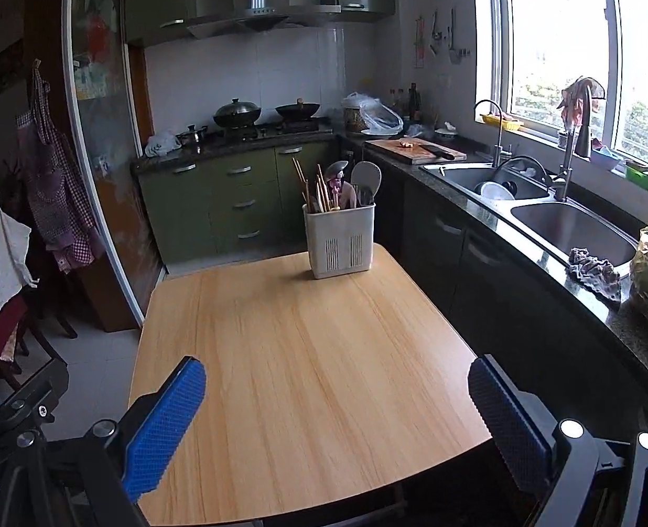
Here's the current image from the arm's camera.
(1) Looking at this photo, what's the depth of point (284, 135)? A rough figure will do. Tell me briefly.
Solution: The distance between the lens and point (284, 135) is 1.86 metres.
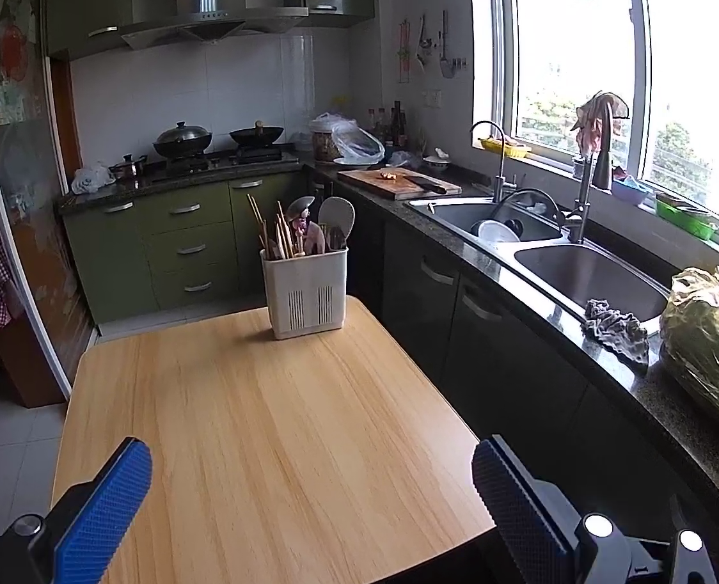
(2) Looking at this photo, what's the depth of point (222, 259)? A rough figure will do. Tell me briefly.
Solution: The distance between the lens and point (222, 259) is 2.01 metres.
